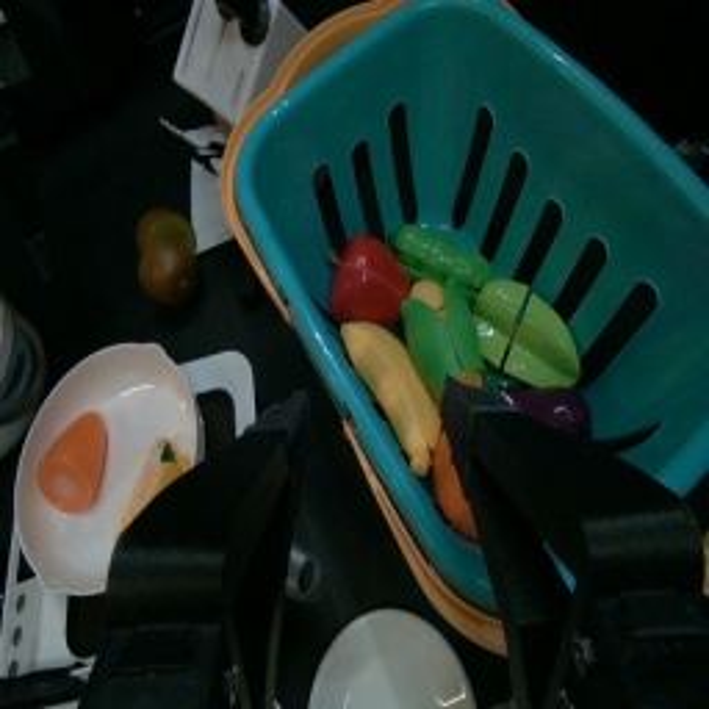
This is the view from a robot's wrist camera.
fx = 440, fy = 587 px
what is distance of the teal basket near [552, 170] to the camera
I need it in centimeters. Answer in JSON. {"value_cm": 25.1}
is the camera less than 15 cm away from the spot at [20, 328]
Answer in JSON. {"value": false}
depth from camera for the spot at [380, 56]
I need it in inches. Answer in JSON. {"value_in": 10.3}
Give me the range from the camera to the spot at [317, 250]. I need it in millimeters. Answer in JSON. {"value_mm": 311}
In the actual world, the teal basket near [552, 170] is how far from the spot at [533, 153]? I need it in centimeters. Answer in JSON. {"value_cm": 1.5}
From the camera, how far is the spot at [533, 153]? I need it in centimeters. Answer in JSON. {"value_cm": 25.9}
